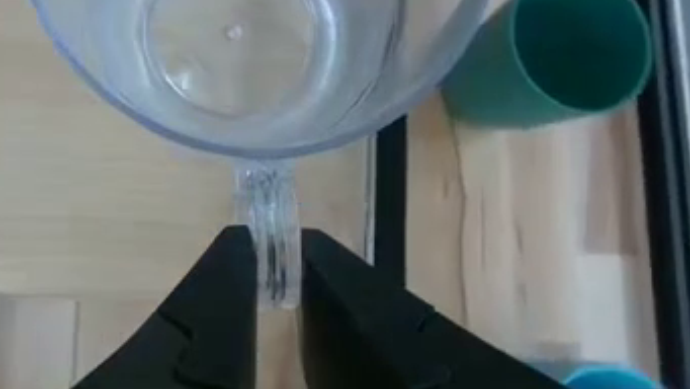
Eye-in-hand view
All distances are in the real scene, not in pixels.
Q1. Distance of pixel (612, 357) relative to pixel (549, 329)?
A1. Approximately 4 centimeters.

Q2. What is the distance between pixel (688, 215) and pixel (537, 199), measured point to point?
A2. Roughly 10 centimeters in a straight line.

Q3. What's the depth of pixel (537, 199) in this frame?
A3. Roughly 45 centimeters from the viewpoint.

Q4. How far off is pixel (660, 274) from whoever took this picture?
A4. About 47 centimeters from the camera.

